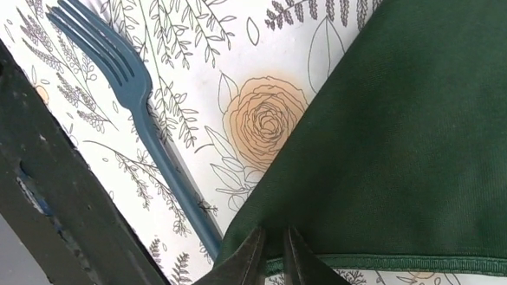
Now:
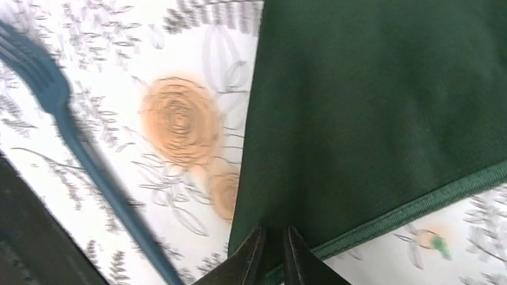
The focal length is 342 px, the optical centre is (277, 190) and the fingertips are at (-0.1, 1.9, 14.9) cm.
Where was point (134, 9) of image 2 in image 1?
[230, 1]
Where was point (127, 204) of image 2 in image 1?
[200, 207]
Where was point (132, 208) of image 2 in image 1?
[205, 212]
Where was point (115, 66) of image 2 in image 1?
[203, 62]
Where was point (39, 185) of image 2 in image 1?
[107, 180]
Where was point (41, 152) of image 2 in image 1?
[113, 147]
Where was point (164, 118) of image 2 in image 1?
[250, 120]
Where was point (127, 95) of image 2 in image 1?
[213, 94]
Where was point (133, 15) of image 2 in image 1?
[228, 6]
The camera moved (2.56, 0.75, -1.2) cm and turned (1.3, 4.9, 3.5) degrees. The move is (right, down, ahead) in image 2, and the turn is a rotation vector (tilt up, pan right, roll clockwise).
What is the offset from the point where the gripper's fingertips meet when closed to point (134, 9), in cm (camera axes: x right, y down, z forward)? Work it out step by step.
Same point in image 1: (230, 1)
Lens distortion: small
Without the rotation = (230, 1) rotated by (-1.3, -4.9, -3.5) degrees = (189, 12)
Disparity in x = 189 - 134 = 55 px
Pixels from centre = 189 - 277 = -88 px
Depth = (focal length * move right - pixels from centre * move ahead) / disparity = (342 * 2.56 - (-88) * (-1.2)) / 55 = (875.52 - 105.6) / 55 = 769.92 / 55 = 14.0 cm
Right of the camera = (x - centre x) * depth / focal length = (134 - 277) * 14.0 / 342 = -5.9 cm
Down from the camera = (y - centre y) * depth / focal length = (9 - 190) * 14.0 / 342 = -7.4 cm
Offset = (right, down, depth) - fingertips = (-5.9, -7.4, 14.0) - (-0.1, 1.9, 14.9) = (-5.8, -9.3, -0.9) cm
Is that point where the fingertips would close? no
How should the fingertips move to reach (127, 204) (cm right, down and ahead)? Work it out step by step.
Same point in image 1: (200, 207)
Lens distortion: small
Without the rotation = (200, 207) rotated by (-1.3, -4.9, -3.5) degrees = (170, 221)
Disparity in x = 170 - 127 = 43 px
Pixels from centre = 170 - 277 = -107 px
Depth = (focal length * move right - pixels from centre * move ahead) / disparity = (342 * 2.56 - (-107) * (-1.2)) / 43 = (875.52 - 128.4) / 43 = 747.12 / 43 = 17.4 cm
Right of the camera = (x - centre x) * depth / focal length = (127 - 277) * 17.4 / 342 = -7.6 cm
Down from the camera = (y - centre y) * depth / focal length = (204 - 190) * 17.4 / 342 = 0.7 cm
Offset = (right, down, depth) - fingertips = (-7.6, 0.7, 17.4) - (-0.1, 1.9, 14.9) = (-7.5, -1.2, 2.5) cm
Is that point where the fingertips would close? no
